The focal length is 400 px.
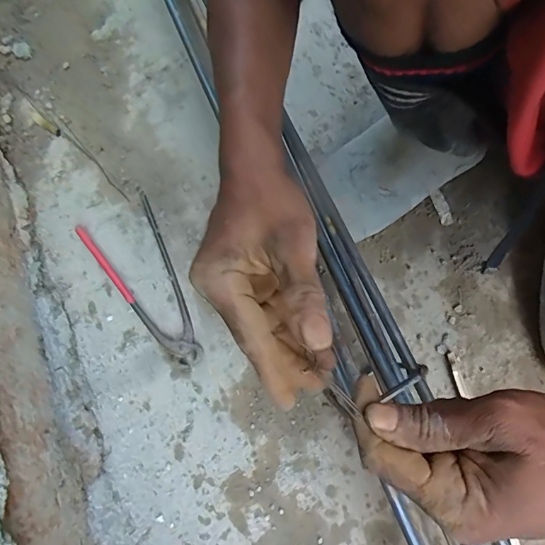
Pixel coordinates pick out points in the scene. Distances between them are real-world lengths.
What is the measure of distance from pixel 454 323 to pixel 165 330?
32.6 centimetres

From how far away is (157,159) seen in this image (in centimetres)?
51.0

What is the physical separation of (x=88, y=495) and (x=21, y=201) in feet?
1.113

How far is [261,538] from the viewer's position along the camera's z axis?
0.396 meters

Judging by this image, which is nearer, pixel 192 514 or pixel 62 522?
pixel 62 522

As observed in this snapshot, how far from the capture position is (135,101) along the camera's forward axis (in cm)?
53.7

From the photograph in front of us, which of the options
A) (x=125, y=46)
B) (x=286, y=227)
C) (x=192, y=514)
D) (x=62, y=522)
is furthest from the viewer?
(x=125, y=46)

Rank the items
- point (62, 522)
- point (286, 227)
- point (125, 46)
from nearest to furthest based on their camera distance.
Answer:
point (286, 227), point (62, 522), point (125, 46)

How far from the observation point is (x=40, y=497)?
0.331 meters

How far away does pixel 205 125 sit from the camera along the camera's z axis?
0.520m

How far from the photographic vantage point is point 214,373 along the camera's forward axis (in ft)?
1.459

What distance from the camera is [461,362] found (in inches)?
17.10

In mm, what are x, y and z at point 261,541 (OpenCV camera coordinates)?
(-11, 266, 395)

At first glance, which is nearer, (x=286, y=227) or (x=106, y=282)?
(x=286, y=227)

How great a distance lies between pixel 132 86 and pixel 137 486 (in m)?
0.493

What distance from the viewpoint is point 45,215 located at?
1.614 feet

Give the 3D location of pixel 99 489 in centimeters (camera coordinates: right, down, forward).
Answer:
(-17.1, 21.4, 39.5)

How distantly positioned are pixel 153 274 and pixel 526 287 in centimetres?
42.1

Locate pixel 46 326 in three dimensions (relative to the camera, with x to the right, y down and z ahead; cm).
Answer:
(-24.6, 5.9, 43.5)

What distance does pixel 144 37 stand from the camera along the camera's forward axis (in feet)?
1.819

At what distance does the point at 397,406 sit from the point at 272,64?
0.229m

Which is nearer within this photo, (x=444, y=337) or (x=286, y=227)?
(x=286, y=227)

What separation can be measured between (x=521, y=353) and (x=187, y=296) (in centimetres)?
37.1
